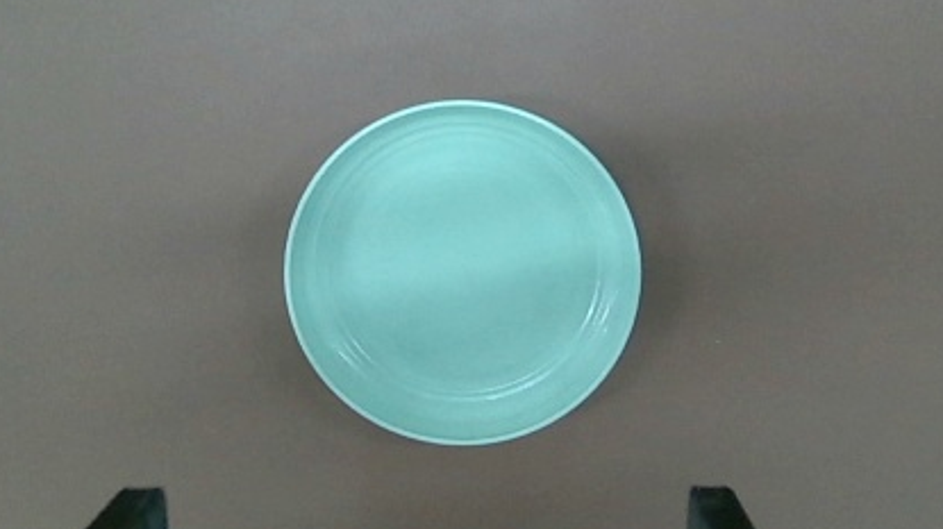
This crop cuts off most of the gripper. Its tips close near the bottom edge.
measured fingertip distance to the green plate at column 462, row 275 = 13.6 inches.
